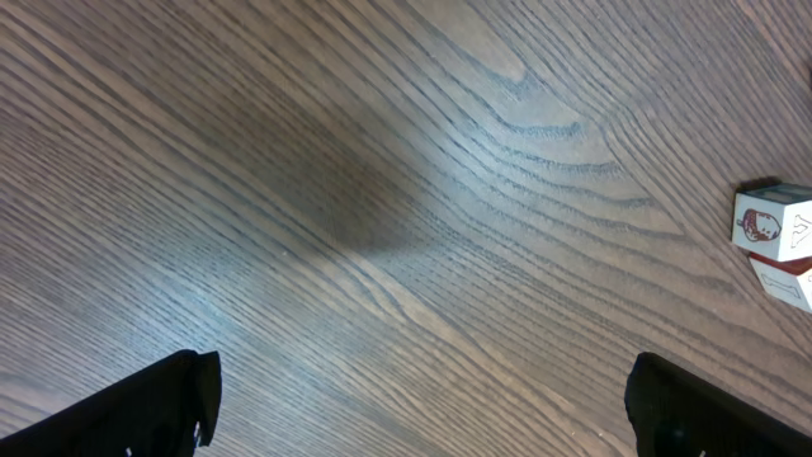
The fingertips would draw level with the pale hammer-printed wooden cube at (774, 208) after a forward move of 12.0 cm.
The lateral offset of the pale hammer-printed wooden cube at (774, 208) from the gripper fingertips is 18.6 cm to the right.
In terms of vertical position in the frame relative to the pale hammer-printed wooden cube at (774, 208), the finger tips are further down.
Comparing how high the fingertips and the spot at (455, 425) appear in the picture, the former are higher.
